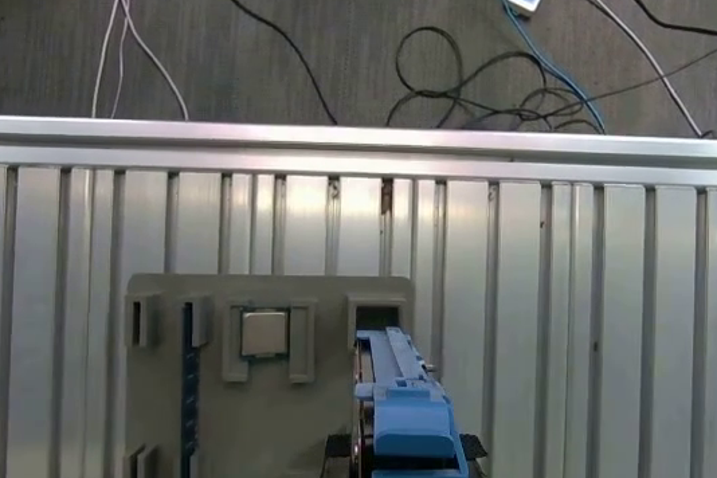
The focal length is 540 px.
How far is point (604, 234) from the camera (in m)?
0.401
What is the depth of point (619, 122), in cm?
127.0
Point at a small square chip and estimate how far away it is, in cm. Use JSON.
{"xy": [263, 330], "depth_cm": 37.6}
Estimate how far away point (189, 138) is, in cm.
39.5
